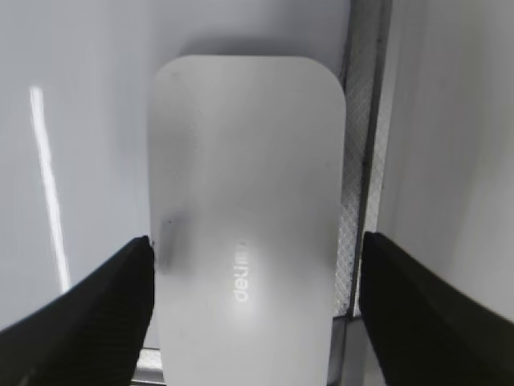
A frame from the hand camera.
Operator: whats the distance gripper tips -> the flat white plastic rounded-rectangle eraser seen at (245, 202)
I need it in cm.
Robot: 1.8 centimetres, roughly.
